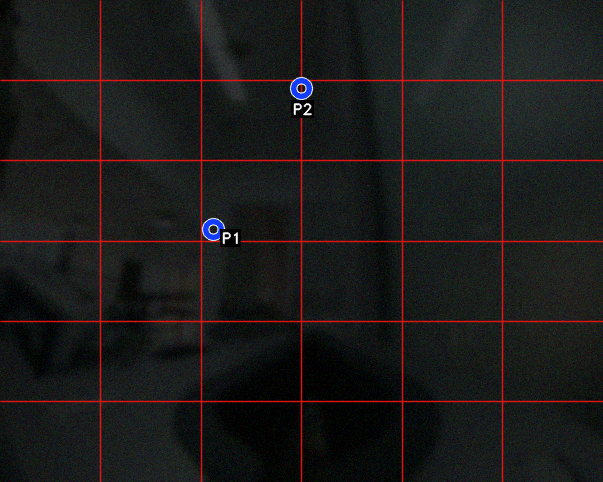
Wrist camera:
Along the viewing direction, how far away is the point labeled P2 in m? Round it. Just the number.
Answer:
2.7
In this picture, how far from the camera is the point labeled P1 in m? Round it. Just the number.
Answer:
3.4
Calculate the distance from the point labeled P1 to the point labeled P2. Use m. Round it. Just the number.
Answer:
2.5
